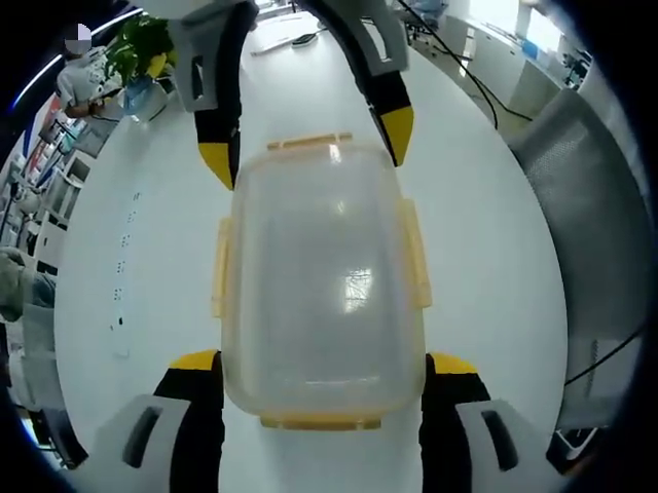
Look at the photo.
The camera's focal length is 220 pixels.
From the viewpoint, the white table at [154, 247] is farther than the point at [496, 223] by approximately 1.6 inches.
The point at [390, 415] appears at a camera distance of 5.5 inches.
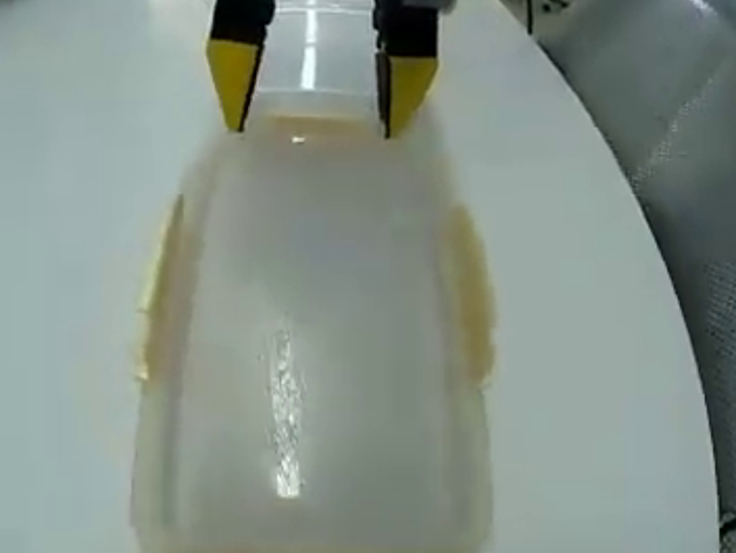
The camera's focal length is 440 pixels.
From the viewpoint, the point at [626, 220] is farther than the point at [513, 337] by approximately 2.1 inches.
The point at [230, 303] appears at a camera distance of 6.0 inches.
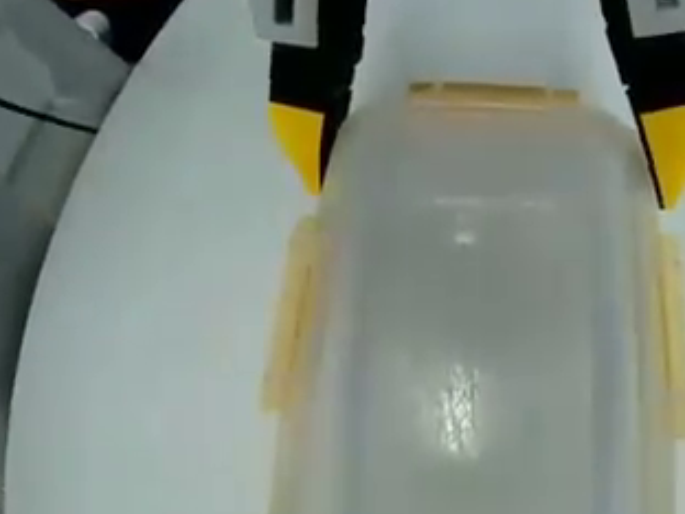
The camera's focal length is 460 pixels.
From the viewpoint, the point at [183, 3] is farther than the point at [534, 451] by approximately 11.5 inches.
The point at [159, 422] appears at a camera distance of 8.2 inches.
